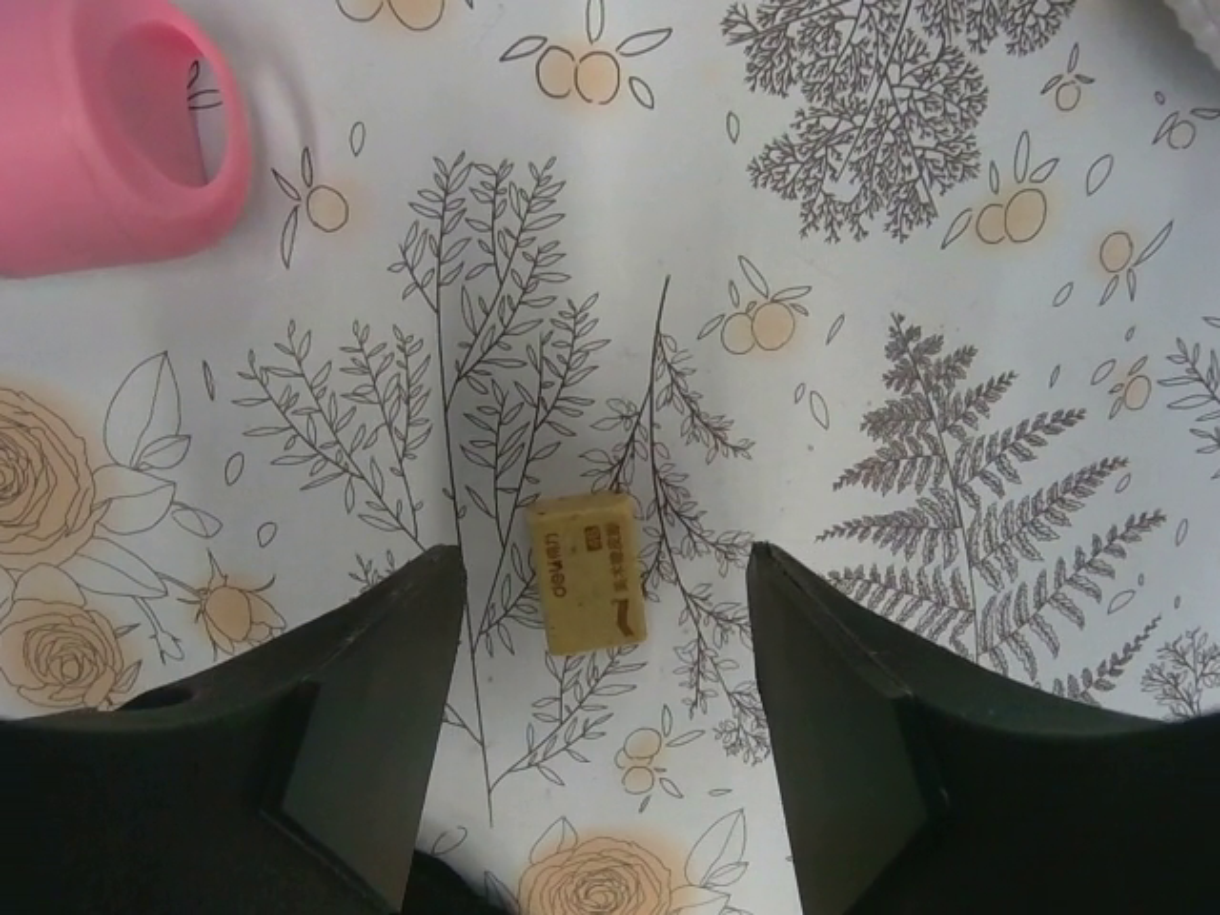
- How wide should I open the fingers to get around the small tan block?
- approximately 2.1cm
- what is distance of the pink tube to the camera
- approximately 10.5cm
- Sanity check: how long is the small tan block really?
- approximately 3.3cm
